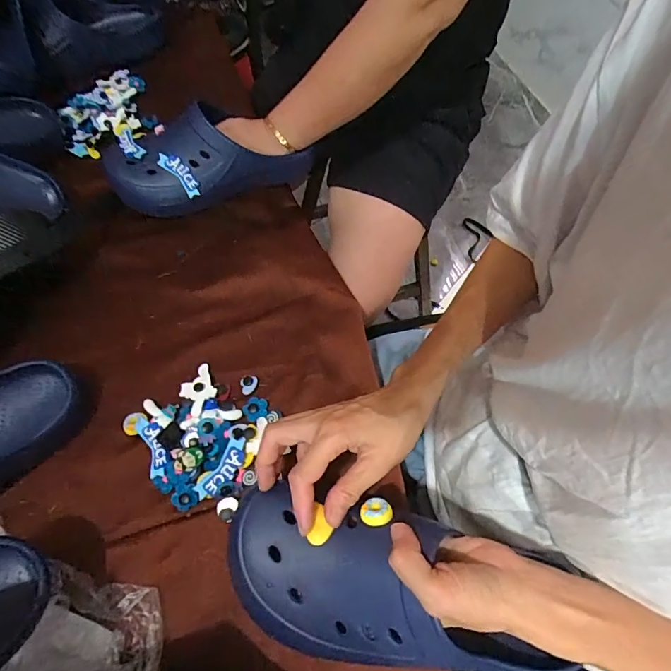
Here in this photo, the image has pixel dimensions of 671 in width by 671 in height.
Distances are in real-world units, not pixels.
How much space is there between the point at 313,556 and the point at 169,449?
18.2 cm

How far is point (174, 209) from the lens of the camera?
21.80 inches

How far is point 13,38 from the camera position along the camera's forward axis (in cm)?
61.2

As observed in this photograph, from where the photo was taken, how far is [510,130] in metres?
1.596

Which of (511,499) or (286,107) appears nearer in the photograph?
(511,499)

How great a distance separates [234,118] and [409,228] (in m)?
0.294

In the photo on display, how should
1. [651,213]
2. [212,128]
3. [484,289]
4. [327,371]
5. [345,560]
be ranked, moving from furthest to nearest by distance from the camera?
[212,128] > [327,371] > [484,289] > [345,560] > [651,213]

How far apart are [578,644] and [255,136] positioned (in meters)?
0.606

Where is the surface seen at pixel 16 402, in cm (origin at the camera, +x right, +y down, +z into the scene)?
(-31.5, 6.7, 41.6)

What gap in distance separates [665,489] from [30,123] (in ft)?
2.728

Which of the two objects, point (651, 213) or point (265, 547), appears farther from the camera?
point (265, 547)

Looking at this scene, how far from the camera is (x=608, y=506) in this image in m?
0.225

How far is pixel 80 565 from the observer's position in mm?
376

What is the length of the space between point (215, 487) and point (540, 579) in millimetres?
274

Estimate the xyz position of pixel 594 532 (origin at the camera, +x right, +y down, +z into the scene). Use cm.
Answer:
(15.0, 11.5, 24.5)

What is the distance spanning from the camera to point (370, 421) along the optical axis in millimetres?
320

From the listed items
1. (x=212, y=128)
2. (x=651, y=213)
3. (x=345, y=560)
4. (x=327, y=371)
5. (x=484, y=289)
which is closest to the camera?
(x=651, y=213)

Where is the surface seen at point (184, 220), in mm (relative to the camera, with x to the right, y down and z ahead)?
(-200, -154, 560)

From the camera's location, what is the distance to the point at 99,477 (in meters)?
0.416

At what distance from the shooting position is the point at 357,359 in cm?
47.1

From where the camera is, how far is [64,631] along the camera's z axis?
0.345 metres

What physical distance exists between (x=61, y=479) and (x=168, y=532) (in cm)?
12.5
